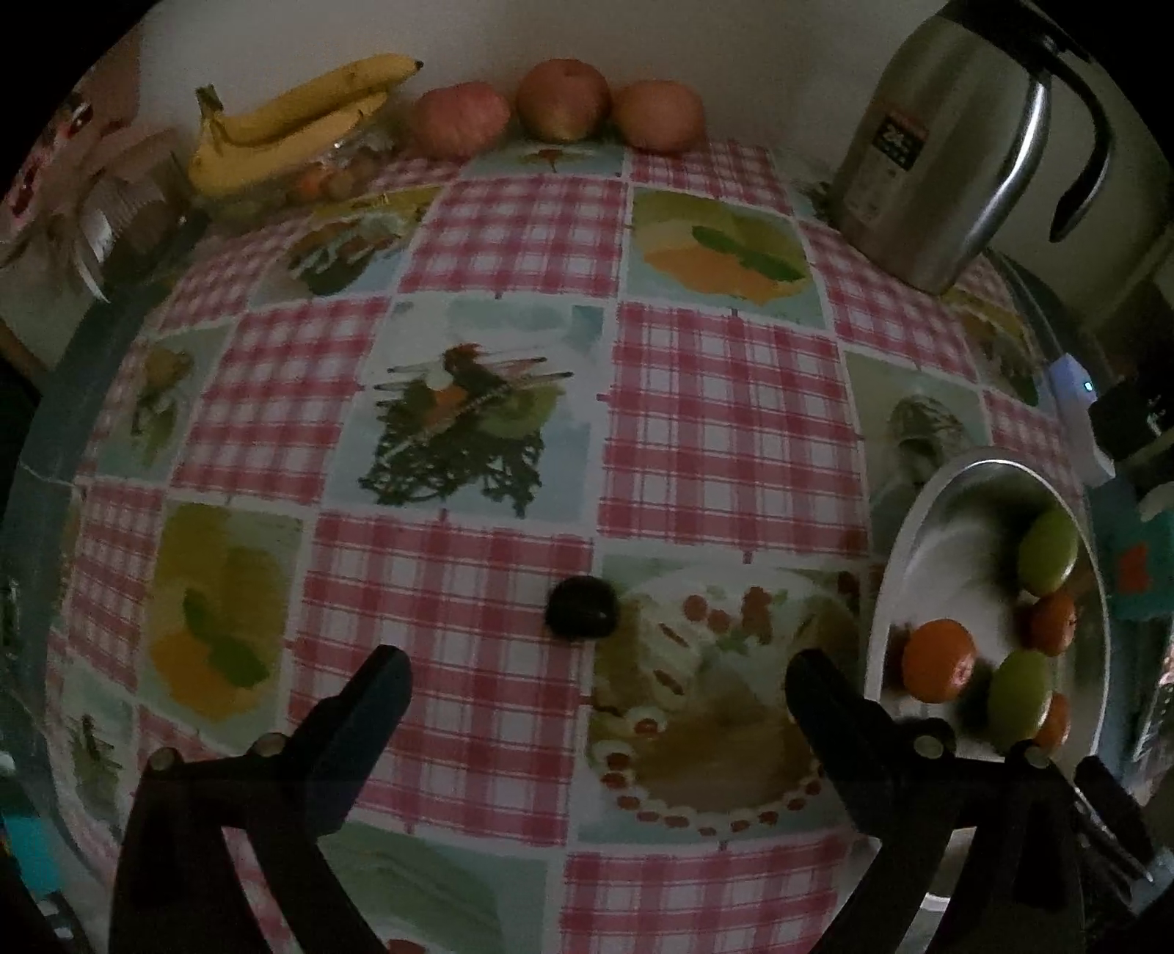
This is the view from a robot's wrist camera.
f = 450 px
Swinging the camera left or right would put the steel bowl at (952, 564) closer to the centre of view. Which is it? Right
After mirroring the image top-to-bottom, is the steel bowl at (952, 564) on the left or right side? Right
